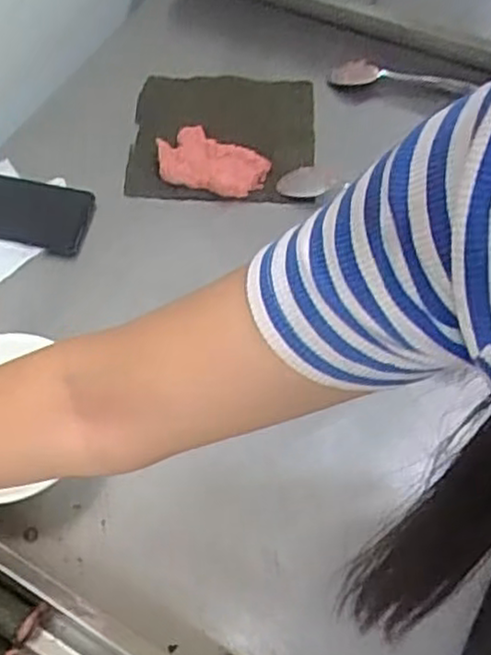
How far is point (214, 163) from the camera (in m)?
0.729
